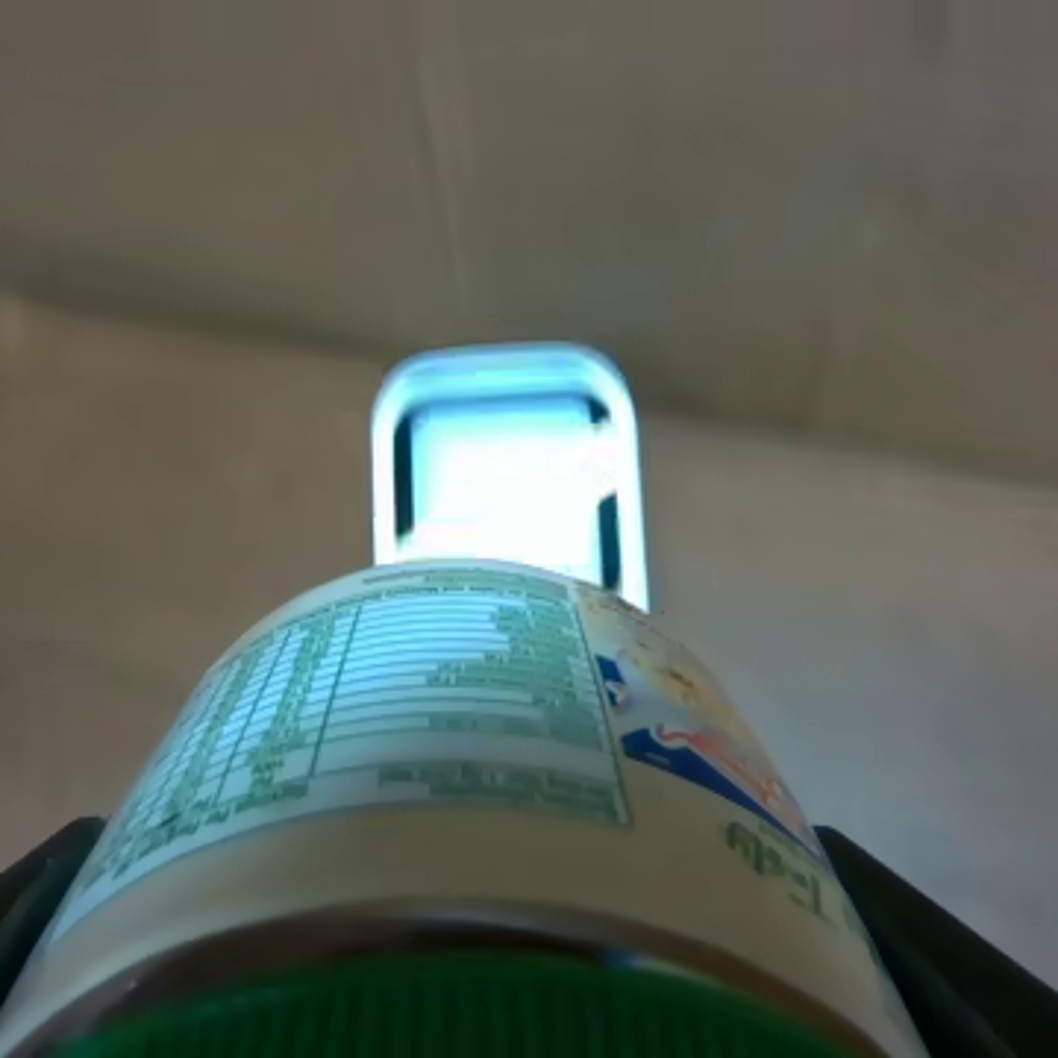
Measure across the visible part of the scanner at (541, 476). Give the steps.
Physical size ≈ 8.8 cm
Opposite edges: (371, 476), (639, 476)
Apparent size = 639 - 371 = 268 px
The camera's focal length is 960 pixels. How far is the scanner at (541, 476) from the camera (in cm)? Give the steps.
Depth = focal length · physical size / apparent size = 960 · 8.8 / 268 = 31.5 cm
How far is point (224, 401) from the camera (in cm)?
44.0
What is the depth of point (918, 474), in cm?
38.0
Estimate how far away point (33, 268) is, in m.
0.486
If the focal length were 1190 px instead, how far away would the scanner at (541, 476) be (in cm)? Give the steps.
Depth = focal length · physical size / apparent size = 1190 · 8.8 / 268 = 39.1 cm
